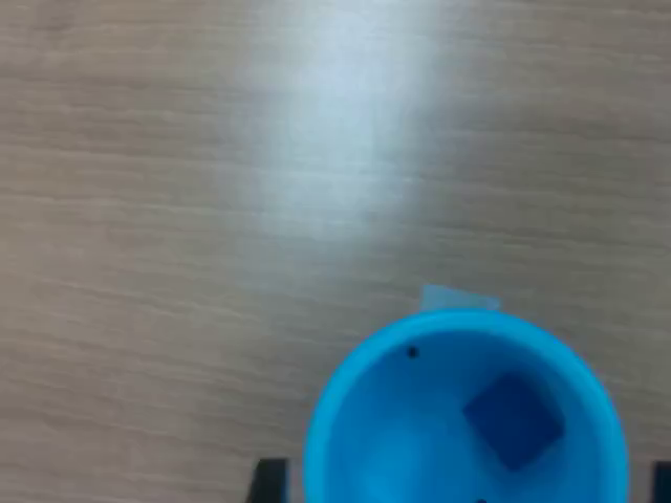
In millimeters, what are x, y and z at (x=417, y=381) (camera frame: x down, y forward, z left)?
(54, 272, -35)

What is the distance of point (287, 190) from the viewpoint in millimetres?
289

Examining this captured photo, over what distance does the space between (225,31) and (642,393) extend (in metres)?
0.240

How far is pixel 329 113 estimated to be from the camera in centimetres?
28.9

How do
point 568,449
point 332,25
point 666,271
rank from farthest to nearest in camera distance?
point 332,25 → point 666,271 → point 568,449

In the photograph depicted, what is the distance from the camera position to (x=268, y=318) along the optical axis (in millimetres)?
286

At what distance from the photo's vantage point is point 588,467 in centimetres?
21.3

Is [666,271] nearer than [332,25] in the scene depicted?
Yes

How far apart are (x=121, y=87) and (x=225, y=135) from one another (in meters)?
0.055

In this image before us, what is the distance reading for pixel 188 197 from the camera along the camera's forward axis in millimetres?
293

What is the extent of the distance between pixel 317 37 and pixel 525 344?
0.554 feet

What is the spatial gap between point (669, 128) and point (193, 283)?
0.710 feet

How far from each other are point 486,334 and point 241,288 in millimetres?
121

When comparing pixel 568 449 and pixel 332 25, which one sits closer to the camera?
pixel 568 449

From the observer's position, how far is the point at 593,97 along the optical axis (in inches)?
10.93

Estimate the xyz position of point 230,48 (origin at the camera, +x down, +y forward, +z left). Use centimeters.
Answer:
(-9.4, 29.5, 4.8)

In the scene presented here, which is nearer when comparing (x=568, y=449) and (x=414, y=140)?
(x=568, y=449)

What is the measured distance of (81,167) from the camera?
0.299m

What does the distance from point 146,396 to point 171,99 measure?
0.446 feet

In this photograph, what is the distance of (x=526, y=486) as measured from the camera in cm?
25.2

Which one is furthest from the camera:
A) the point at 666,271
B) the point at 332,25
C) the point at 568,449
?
the point at 332,25

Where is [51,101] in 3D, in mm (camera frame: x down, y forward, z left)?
(-71, 303, 132)

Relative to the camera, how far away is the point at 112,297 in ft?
0.963
